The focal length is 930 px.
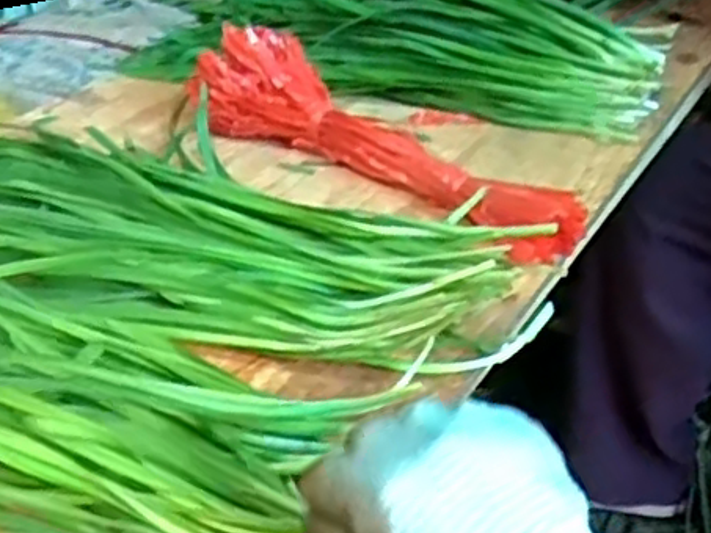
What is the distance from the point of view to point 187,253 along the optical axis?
1.743 feet

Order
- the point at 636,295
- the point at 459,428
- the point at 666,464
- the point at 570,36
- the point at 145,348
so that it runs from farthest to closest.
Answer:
1. the point at 666,464
2. the point at 636,295
3. the point at 570,36
4. the point at 145,348
5. the point at 459,428

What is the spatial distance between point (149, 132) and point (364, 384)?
360 mm

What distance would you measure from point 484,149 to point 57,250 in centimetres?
35.2

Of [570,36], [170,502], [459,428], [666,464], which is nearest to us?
[459,428]

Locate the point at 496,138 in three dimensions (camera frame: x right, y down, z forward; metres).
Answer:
(0.115, -0.105, 0.757)

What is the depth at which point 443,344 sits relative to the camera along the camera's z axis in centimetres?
51.6

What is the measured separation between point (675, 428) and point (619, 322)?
0.209 metres

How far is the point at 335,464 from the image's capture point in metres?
0.341

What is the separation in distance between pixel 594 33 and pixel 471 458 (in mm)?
563

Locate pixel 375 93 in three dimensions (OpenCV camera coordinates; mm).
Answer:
(18, -152, 813)

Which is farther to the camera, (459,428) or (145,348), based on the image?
(145,348)

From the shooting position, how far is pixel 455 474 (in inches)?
12.05

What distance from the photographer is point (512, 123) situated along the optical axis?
2.519 feet

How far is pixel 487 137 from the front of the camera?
0.758 m

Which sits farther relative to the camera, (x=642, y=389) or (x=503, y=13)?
(x=642, y=389)

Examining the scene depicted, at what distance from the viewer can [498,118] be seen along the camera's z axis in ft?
2.524

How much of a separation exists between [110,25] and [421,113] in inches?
44.99

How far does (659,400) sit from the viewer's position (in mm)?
1173

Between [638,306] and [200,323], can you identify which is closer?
[200,323]

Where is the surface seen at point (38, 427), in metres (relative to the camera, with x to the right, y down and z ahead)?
(-0.132, 0.067, 0.390)

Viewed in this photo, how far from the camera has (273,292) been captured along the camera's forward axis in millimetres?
507

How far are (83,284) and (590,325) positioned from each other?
0.756 metres
